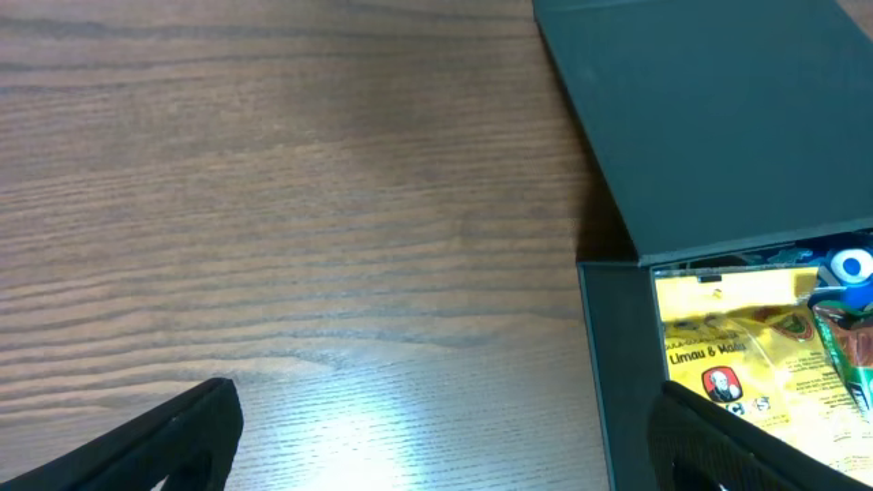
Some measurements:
How far should the end effector advance along its axis to be level with the yellow packet at (746, 356) (meters)? No need to be exact. 0.10 meters forward.
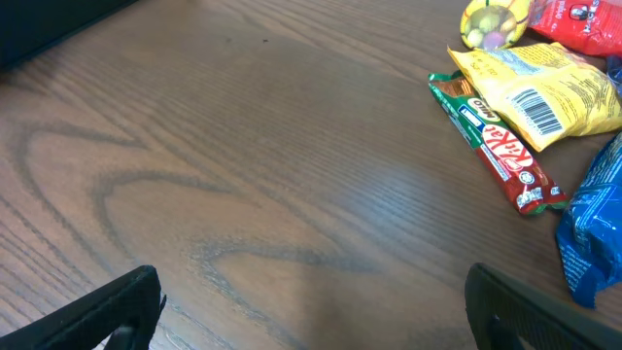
How far should the end effector advance along its axis to be level with the blue packet at (590, 225) (meters)? No need to be exact. 0.07 meters forward.
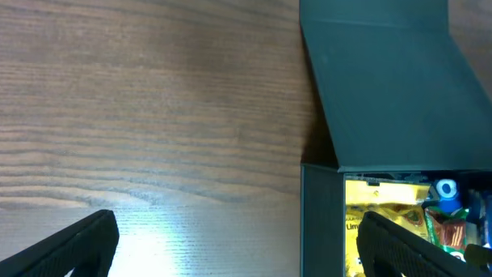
How far should the end effector advance along its axis to be level with the lid at (405, 97) (meters)? No need to be exact. 0.18 meters forward.
